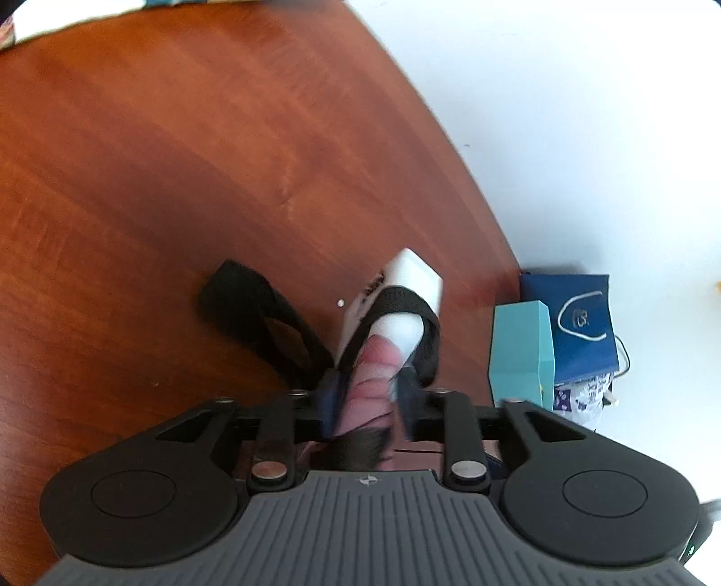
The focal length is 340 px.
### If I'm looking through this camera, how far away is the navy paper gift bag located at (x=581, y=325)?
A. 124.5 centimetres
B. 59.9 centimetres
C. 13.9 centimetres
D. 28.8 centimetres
B

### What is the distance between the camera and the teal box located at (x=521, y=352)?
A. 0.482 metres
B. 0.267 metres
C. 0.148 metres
A

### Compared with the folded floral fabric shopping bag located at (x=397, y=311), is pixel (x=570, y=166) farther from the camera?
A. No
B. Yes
B

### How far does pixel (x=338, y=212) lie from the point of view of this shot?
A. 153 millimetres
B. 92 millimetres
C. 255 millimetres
C

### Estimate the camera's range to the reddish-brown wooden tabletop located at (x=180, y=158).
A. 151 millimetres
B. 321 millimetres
A

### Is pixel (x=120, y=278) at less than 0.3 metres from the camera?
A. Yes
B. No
A

